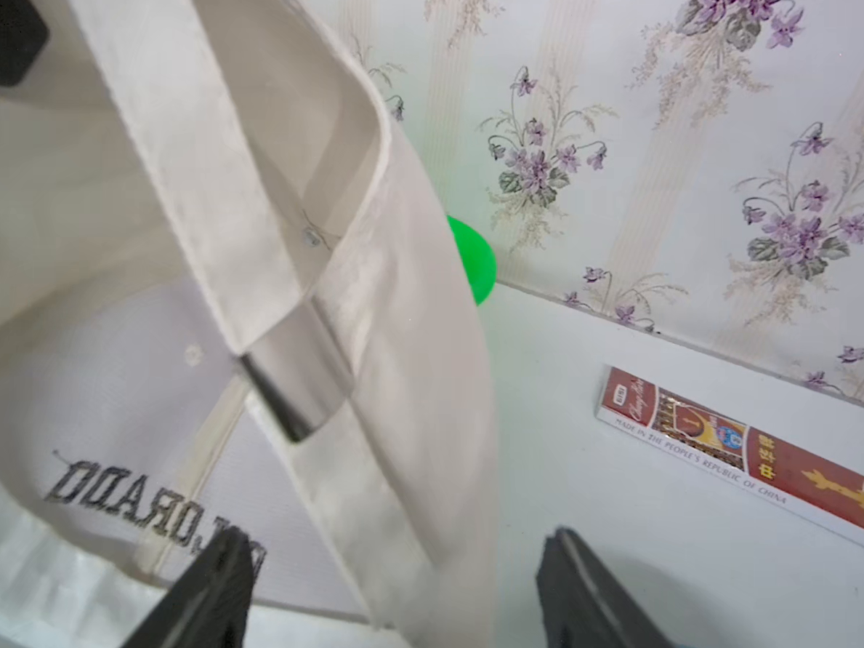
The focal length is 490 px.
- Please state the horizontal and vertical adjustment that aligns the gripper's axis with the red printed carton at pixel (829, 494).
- 31.9 centimetres right, 20.2 centimetres down.
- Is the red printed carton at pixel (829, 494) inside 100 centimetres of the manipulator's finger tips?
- Yes.
